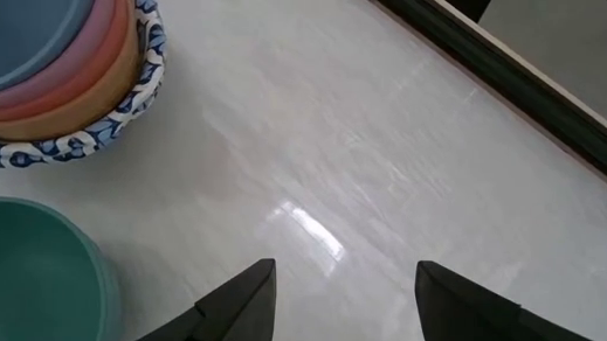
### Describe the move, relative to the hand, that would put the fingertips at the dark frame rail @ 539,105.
Right by 19.0 centimetres, up by 2.9 centimetres, forward by 24.3 centimetres.

